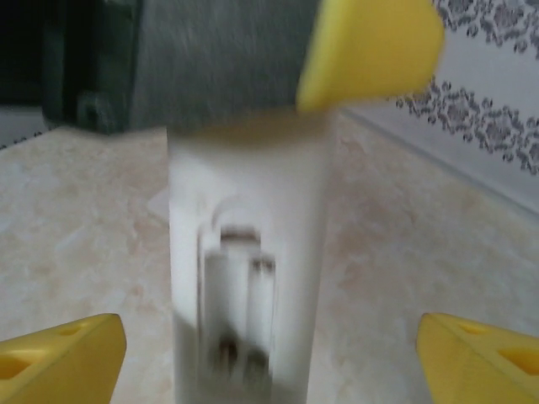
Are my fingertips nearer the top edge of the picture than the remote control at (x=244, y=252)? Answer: No
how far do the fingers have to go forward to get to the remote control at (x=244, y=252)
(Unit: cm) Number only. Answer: 1.1
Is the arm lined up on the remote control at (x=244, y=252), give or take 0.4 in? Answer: No
